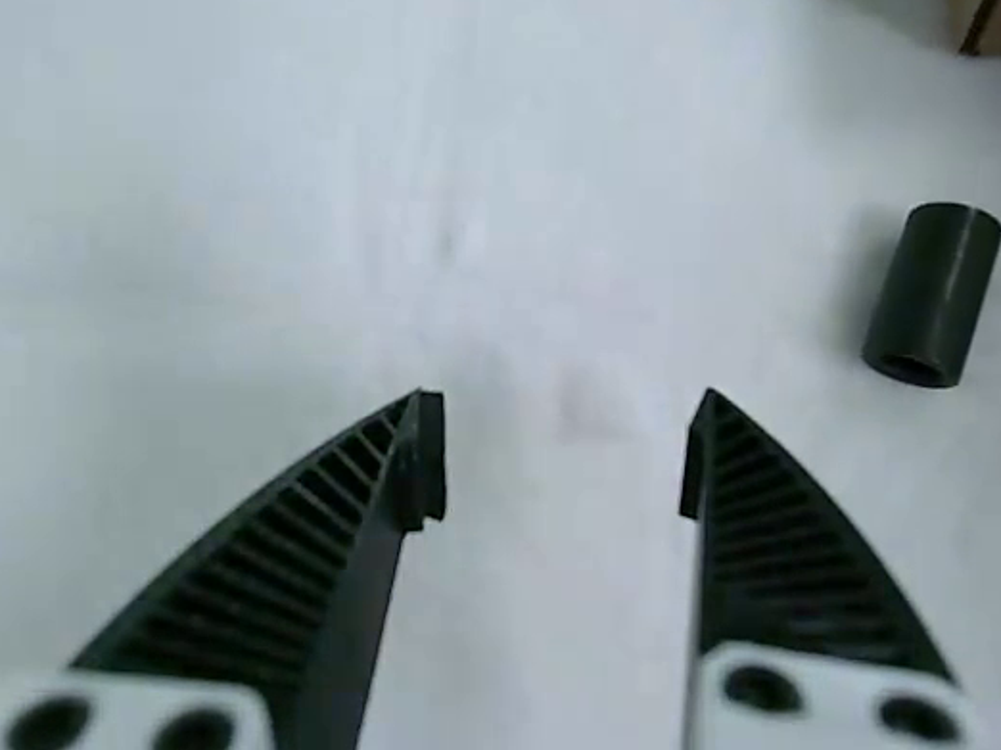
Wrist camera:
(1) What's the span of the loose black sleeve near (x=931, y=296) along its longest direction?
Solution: 3.6 cm.
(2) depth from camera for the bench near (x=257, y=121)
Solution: 22.9 cm.
